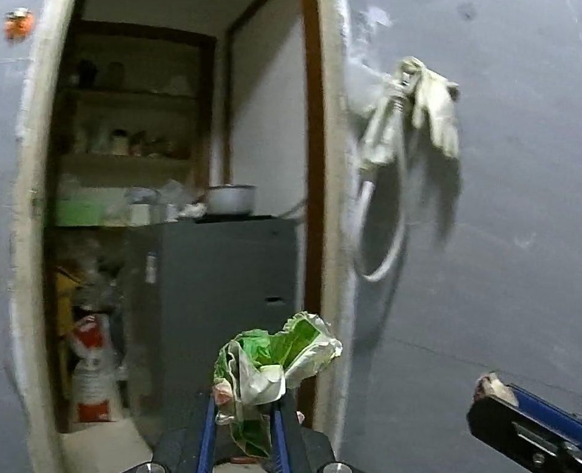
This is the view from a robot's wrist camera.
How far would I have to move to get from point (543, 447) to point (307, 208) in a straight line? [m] 0.932m
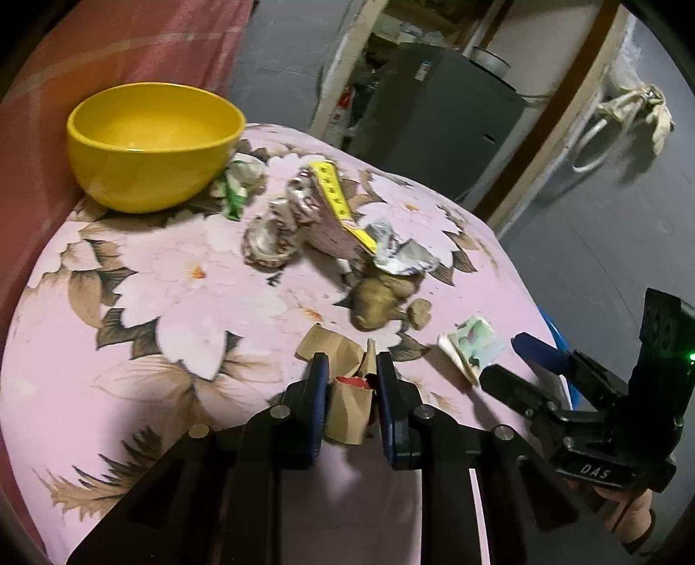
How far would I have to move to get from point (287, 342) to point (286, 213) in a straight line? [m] 0.067m
